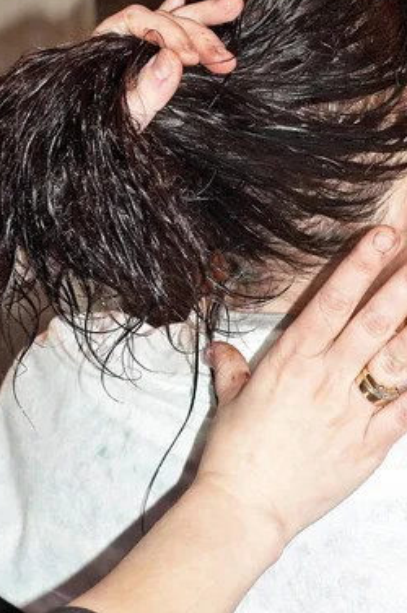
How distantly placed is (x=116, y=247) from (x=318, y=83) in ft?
0.76

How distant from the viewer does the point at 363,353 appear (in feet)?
3.50

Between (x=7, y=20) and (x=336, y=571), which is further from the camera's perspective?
(x=7, y=20)

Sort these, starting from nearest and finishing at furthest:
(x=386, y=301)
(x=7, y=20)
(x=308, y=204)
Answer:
(x=386, y=301) < (x=308, y=204) < (x=7, y=20)

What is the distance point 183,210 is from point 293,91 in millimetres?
143

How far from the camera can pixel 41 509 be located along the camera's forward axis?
149cm

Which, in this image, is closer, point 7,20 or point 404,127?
point 404,127

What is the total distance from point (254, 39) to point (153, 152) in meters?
0.15

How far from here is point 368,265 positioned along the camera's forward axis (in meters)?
1.06

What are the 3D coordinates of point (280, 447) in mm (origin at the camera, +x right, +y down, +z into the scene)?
(58, 107, 1059)

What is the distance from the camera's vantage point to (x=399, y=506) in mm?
1283

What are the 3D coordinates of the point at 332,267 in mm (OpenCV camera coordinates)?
(120, -36, 1292)

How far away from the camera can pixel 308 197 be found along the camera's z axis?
4.04 feet

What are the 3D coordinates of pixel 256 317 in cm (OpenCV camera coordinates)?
(5, 1, 135)

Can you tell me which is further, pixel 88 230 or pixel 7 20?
pixel 7 20

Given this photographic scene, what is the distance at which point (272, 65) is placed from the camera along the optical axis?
3.94ft

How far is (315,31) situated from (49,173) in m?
0.27

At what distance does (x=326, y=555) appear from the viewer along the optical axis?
4.28 ft

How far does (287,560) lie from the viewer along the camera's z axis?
1.31 meters

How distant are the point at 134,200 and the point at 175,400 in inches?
13.1

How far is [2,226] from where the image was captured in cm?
117

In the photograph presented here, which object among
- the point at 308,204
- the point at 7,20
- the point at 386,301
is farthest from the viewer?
the point at 7,20

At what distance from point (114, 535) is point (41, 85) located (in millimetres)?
510
